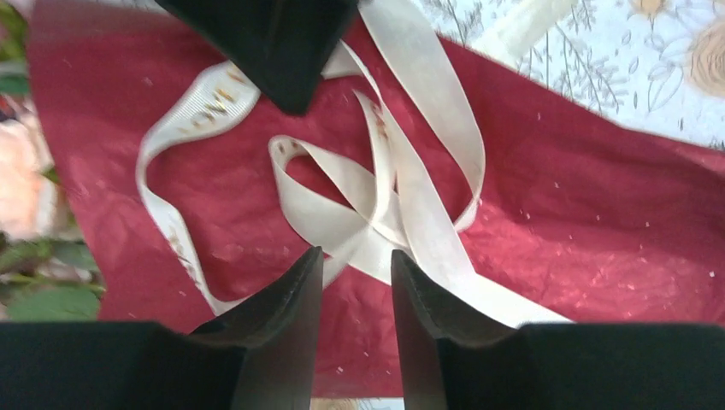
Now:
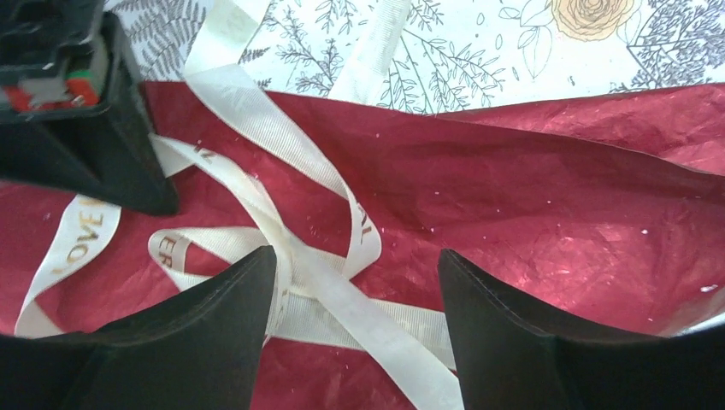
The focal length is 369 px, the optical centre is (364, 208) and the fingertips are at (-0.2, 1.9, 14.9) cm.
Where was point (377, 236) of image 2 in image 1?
[475, 206]
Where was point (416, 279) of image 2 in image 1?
[494, 255]
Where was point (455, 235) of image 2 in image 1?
[544, 226]
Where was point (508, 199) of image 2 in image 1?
[614, 211]
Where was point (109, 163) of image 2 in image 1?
[287, 45]
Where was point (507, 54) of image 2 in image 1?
[636, 80]
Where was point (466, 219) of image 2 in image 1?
[562, 216]
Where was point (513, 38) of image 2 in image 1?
[648, 67]
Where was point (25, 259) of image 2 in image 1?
[122, 117]
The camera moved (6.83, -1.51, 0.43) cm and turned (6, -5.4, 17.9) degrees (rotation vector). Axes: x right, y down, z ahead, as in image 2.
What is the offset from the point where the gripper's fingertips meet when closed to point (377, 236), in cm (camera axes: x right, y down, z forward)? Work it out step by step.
Match in image 1: (475, 206)
Lens distortion: small
Corrected for the turn = (475, 206) rotated by (-6, 5.4, -17.9) degrees = (513, 204)
Shift in x = 513 - 377 = 136 px
Pixels from centre = 513 - 364 = 149 px
Depth = (focal length * move right - pixels from centre * move ahead) / shift = (369 * 6.83 - 149 * 0.43) / 136 = (2520.27 - 64.07) / 136 = 2456.2 / 136 = 18.1 cm
Right of the camera = (x - centre x) * depth / focal length = (377 - 364) * 18.1 / 369 = 0.6 cm
Down from the camera = (y - centre y) * depth / focal length = (236 - 208) * 18.1 / 369 = 1.4 cm
Offset = (right, down, depth) - fingertips = (0.6, 1.4, 18.1) - (-0.2, 1.9, 14.9) = (0.8, -0.5, 3.2) cm
Between the fingers? no
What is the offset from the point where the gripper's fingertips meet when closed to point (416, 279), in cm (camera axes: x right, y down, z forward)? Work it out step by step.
Match in image 1: (494, 255)
Lens distortion: small
Corrected for the turn = (494, 255) rotated by (-6, 5.4, -17.9) degrees = (551, 247)
Shift in x = 551 - 416 = 135 px
Pixels from centre = 551 - 364 = 187 px
Depth = (focal length * move right - pixels from centre * move ahead) / shift = (369 * 6.83 - 187 * 0.43) / 135 = (2520.27 - 80.41) / 135 = 2439.86 / 135 = 18.1 cm
Right of the camera = (x - centre x) * depth / focal length = (416 - 364) * 18.1 / 369 = 2.6 cm
Down from the camera = (y - centre y) * depth / focal length = (279 - 208) * 18.1 / 369 = 3.5 cm
Offset = (right, down, depth) - fingertips = (2.6, 3.5, 18.1) - (-0.2, 1.9, 14.9) = (2.8, 1.6, 3.2) cm
Between the fingers? no
